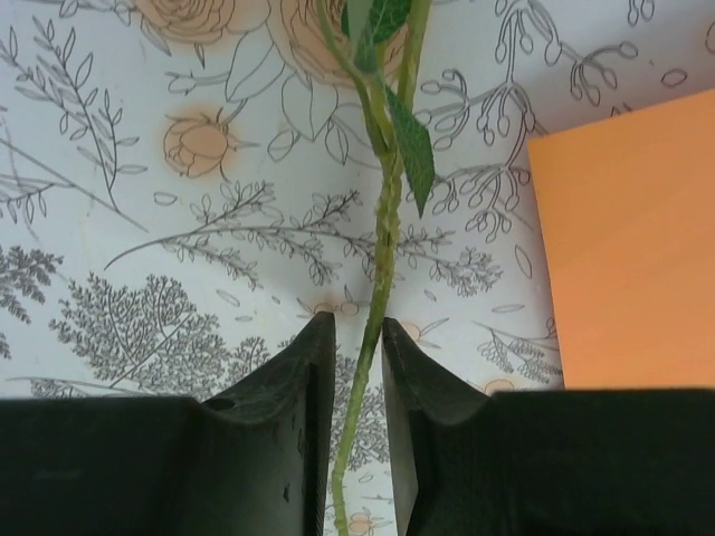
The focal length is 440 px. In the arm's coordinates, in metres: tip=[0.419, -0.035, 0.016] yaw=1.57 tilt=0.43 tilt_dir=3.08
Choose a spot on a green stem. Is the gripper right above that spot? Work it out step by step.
Green stem: pixel (385, 223)
Spot straight below the gripper: (356, 314)
Error right in the image ≈ 0.009 m
Error up in the image ≈ 0.035 m
Image right, in the arm's axes = (cos(yaw), sin(yaw)) = (cos(1.57), sin(1.57)) = (0.001, 1.000)
Image up, in the arm's axes = (-sin(yaw), cos(yaw)) = (-1.000, 0.001)
Move = error right · image right + error up · image up = 0.009 · (0.001, 1.000) + 0.035 · (-1.000, 0.001) = (-0.035, 0.009) m
Target = tip + move = (0.419, -0.035) + (-0.035, 0.009) = (0.384, -0.026) m
Distance to move = √((-0.035)² + 0.009²) = 0.036 m
Lined up (within 0.02 m)? 0.036 ≥ 0.02, so no
